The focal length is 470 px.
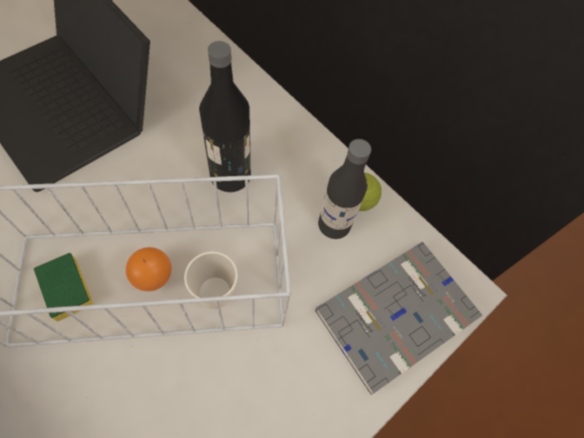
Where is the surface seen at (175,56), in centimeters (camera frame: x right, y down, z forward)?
(-24.6, -34.4, 99.6)

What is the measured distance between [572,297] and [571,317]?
0.258 ft

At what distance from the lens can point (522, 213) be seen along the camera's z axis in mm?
1149

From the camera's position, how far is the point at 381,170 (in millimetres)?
1517

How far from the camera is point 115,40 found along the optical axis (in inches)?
32.02

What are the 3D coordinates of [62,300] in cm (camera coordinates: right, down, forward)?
(-35.1, 12.4, 71.8)

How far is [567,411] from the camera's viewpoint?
1.532 metres

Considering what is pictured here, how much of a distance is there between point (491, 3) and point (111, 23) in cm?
70.1

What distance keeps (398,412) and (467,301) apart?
2.861 ft

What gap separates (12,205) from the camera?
0.814 m

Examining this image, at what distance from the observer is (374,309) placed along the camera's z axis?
2.469ft

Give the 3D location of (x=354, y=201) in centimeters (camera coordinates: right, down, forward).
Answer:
(9.4, -2.7, 70.6)

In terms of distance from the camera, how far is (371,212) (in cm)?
85.6

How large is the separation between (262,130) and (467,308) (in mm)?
495

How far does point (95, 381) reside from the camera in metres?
0.694

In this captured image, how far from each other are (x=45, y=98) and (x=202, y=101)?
413mm

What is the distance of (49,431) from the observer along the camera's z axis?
66.0 centimetres
